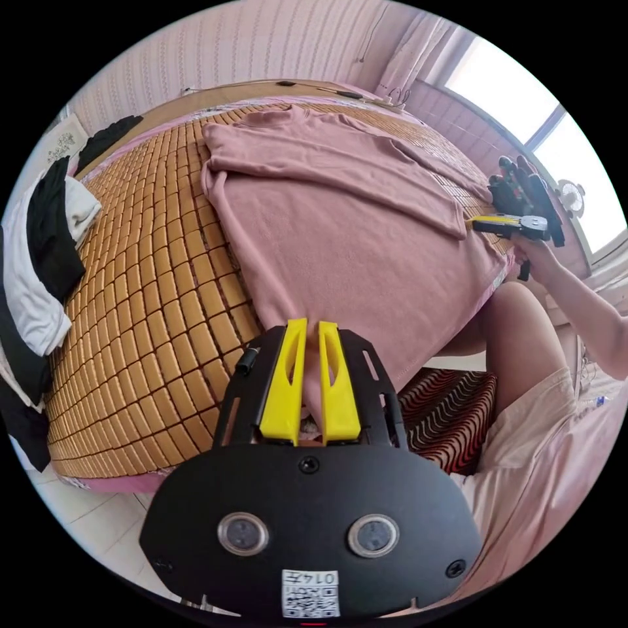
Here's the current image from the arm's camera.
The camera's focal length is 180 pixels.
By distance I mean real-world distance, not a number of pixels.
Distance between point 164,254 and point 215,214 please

Somewhere around 8.2 centimeters.

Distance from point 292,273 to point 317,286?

Just about 2.9 centimeters.

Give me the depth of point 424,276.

Approximately 21.9 centimeters.

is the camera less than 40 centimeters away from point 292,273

yes

